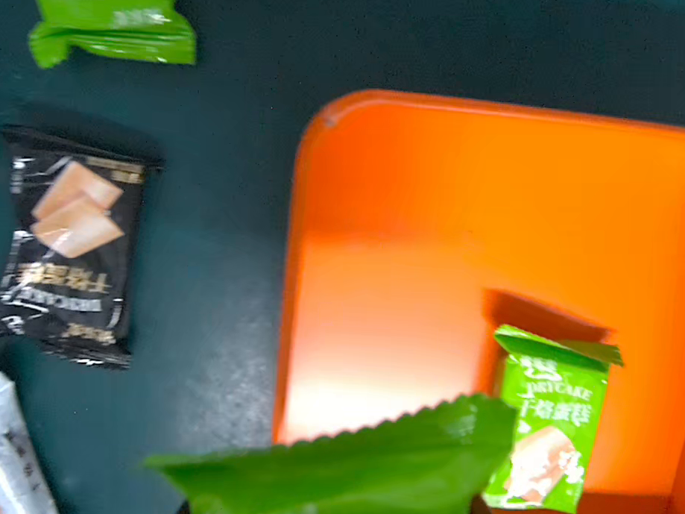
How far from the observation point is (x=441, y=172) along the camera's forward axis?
0.19 metres

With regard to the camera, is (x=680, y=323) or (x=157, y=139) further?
(x=680, y=323)

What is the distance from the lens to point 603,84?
189mm

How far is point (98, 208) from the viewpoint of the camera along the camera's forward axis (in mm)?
173

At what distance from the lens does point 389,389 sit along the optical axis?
0.21 meters

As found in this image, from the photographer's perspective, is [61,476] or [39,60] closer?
[39,60]

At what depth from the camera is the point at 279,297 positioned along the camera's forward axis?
0.660 ft

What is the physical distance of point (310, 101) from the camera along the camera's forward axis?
18.5 centimetres

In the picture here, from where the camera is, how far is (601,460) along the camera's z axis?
0.739 ft

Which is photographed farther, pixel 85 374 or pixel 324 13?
pixel 85 374

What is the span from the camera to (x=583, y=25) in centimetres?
18.4

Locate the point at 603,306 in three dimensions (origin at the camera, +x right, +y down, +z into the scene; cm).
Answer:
(10.7, 1.9, 20.8)

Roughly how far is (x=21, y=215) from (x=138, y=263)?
0.138ft

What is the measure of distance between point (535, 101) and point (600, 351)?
0.10m

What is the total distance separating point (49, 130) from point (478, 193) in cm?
16.2

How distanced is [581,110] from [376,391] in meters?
0.13

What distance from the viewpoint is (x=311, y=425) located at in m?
0.21

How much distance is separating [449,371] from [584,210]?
0.266 ft

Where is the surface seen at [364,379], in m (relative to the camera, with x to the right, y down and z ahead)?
(0.009, 0.047, 0.209)

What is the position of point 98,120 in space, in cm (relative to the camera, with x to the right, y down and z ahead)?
(-9.0, -4.7, 18.2)

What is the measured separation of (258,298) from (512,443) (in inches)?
5.51
